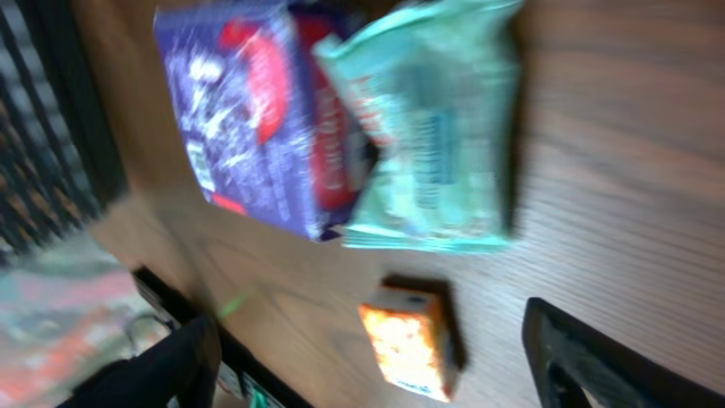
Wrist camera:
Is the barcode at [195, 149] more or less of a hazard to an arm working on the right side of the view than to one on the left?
less
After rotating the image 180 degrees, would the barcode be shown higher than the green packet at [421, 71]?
yes
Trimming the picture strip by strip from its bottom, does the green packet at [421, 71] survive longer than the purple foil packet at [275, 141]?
yes
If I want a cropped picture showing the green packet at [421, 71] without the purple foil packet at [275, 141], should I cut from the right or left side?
left
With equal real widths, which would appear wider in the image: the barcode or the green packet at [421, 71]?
the green packet
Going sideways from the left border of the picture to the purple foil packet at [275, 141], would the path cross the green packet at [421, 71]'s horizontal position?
no
